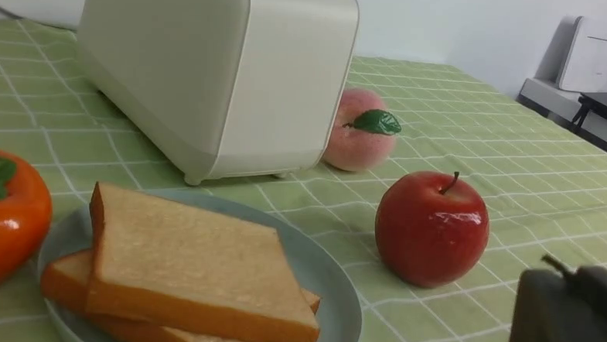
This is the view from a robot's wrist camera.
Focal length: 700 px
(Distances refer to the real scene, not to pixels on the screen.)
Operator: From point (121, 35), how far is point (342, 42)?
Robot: Approximately 18.0 cm.
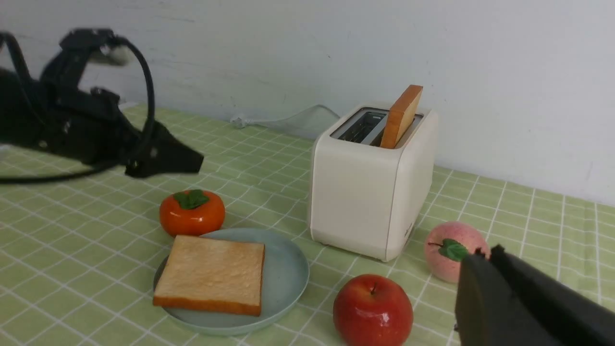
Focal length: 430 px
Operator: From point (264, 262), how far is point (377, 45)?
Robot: Approximately 47.9 cm.
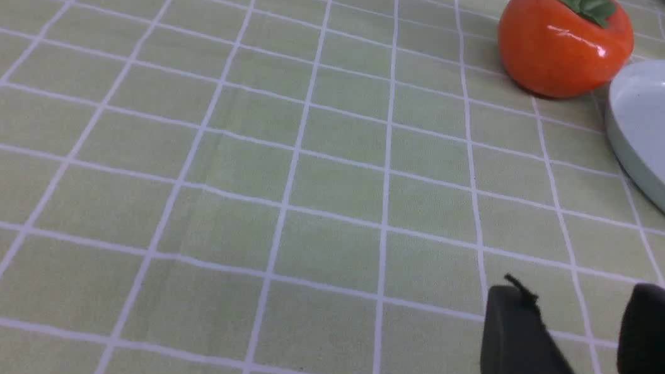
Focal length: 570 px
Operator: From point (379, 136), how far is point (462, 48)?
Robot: Approximately 12.3 cm.
